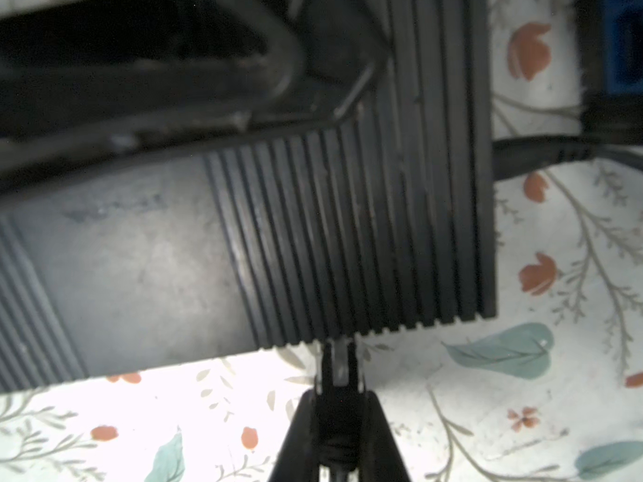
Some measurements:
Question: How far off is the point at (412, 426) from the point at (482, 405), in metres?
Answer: roughly 0.024 m

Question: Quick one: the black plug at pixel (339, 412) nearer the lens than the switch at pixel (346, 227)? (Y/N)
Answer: N

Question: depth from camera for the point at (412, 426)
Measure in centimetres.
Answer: Approximately 10.7 cm.

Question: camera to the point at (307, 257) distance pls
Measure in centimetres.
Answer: Maybe 5.7 cm.

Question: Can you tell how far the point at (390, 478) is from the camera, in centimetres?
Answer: That's 6.4 cm.

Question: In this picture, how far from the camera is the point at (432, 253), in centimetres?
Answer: About 5.9 cm.

